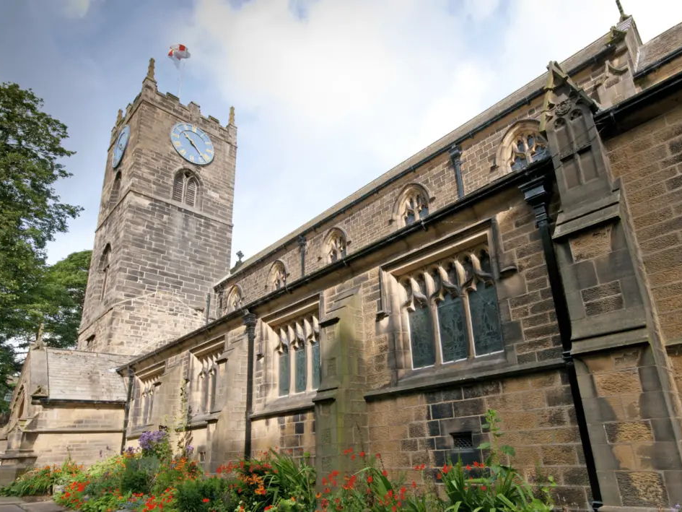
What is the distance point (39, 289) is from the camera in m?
22.5

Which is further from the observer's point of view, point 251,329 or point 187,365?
point 187,365

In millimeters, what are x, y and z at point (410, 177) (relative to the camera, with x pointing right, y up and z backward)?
(2272, 2574, -15443)

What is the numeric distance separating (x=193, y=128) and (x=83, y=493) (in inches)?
893

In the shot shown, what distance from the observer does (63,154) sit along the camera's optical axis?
21.9 meters

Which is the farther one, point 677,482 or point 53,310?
point 53,310

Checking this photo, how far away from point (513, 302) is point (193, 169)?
25649mm

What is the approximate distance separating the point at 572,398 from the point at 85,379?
64.1 ft

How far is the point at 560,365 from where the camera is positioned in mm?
5885

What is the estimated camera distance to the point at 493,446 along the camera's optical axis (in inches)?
237

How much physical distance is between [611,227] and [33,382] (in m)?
20.0

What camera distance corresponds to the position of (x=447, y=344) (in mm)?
7698

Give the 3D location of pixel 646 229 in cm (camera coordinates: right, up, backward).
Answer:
(380, 33, -580)

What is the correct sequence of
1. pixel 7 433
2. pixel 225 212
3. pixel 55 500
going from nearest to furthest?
1. pixel 55 500
2. pixel 7 433
3. pixel 225 212

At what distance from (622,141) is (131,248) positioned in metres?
23.6

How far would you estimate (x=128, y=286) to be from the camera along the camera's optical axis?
79.3 ft

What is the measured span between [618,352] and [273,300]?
7.93 m

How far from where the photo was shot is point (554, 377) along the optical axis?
595 cm

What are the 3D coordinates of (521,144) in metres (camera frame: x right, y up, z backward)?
(5.01, 3.08, -13.04)

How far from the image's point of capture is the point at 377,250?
29.3 feet

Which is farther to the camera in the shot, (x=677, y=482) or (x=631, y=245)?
(x=631, y=245)

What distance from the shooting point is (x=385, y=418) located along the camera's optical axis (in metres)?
7.99

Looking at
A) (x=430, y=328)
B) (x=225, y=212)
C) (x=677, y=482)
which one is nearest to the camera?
(x=677, y=482)
